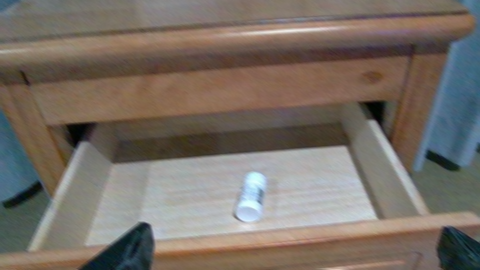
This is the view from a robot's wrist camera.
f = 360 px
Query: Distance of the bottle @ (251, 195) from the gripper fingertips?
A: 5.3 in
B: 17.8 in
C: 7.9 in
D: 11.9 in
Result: D
